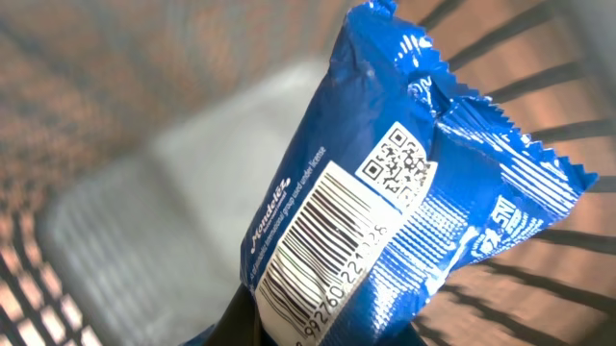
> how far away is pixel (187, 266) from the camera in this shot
31.5 centimetres.
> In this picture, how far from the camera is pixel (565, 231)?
18.6 centimetres.
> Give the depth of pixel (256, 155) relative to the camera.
32.8 centimetres.
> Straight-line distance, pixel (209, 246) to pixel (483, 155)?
29.9 centimetres.
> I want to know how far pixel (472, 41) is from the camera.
19.7 centimetres.
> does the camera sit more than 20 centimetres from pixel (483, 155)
No.
